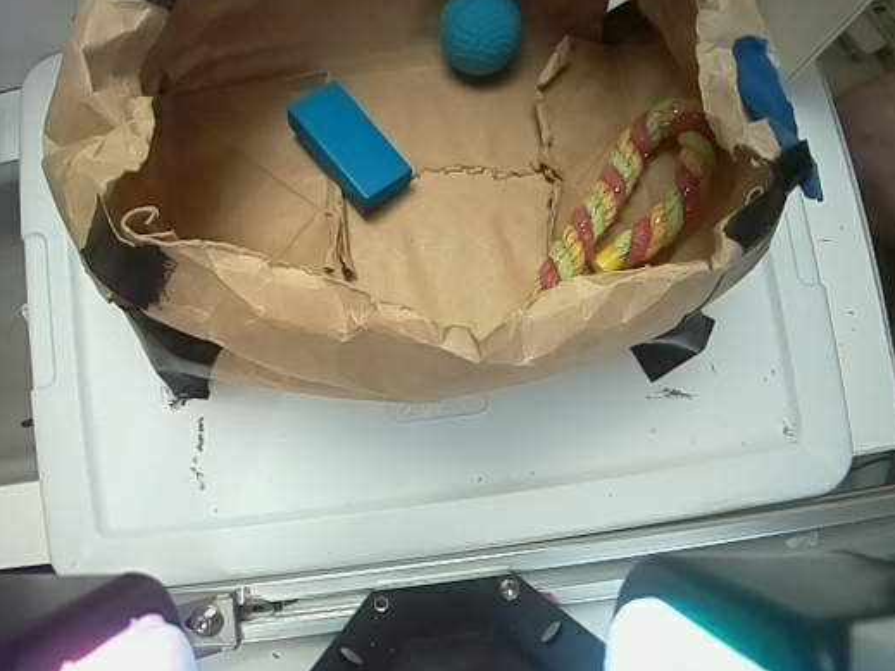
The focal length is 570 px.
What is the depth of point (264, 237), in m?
0.286
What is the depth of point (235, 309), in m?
0.163
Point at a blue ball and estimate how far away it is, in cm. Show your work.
Pixel: (481, 19)
Edges: (442, 31), (519, 31)
Apparent size = 519 - 442 = 77 px
Physical size: about 3.8 cm
Distance from the camera = focal length * physical size / apparent size = 570 * 3.8 / 77 = 28.1 cm
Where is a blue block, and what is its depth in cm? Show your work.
Pixel: (335, 131)
Edges: (306, 97), (391, 197)
Apparent size = sqrt((391 - 306)^2 + (197 - 97)^2) = 131 px
Physical size: about 6.4 cm
Distance from the camera = focal length * physical size / apparent size = 570 * 6.4 / 131 = 27.8 cm
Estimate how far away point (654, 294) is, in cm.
15.9
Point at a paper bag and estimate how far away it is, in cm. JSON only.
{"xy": [200, 214], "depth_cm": 28.8}
